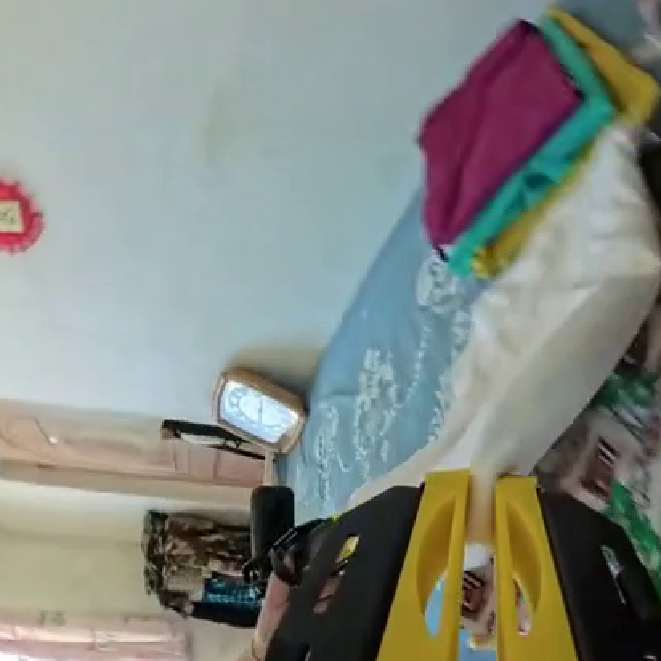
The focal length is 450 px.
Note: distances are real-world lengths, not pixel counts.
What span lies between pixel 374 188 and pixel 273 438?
1248 mm

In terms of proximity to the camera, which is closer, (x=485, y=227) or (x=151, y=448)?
(x=485, y=227)

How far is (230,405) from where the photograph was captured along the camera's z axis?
6.500 feet

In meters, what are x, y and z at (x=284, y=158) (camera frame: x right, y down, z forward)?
(-0.134, -0.450, 1.196)

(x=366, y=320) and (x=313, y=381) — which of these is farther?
(x=313, y=381)

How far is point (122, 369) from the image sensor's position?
188.9 cm

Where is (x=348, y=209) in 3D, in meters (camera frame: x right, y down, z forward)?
(0.040, -0.339, 1.291)

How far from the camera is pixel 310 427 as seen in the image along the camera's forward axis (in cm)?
176.7

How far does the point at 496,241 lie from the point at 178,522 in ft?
10.410

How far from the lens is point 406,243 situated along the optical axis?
1156 millimetres

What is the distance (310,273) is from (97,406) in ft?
4.378

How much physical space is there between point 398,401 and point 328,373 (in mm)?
682

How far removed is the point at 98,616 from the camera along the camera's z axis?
3.159 m

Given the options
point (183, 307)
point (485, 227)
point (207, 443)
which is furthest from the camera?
point (207, 443)

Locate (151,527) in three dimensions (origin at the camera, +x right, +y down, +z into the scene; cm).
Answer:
(-140.7, 132.1, 308.8)

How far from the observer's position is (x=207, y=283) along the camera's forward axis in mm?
1529

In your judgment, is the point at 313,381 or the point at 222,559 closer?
the point at 313,381

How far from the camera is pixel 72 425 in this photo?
2.354 metres

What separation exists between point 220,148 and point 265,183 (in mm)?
155

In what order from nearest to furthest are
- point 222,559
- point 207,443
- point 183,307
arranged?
point 183,307
point 207,443
point 222,559

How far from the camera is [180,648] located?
313.9 centimetres

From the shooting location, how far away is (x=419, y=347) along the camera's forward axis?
3.034ft

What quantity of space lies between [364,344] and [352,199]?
0.402 m
